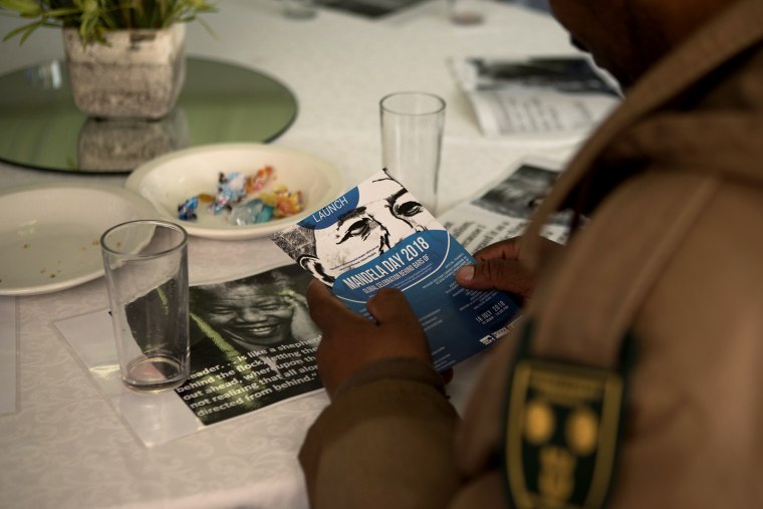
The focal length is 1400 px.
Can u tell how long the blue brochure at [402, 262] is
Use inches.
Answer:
8 inches
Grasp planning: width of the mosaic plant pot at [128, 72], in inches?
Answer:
5 inches
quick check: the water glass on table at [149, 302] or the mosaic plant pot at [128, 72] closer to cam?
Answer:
the water glass on table
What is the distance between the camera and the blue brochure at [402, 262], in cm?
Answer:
125 centimeters
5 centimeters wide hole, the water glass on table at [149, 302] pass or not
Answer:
no
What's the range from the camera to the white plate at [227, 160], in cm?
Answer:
148 centimeters
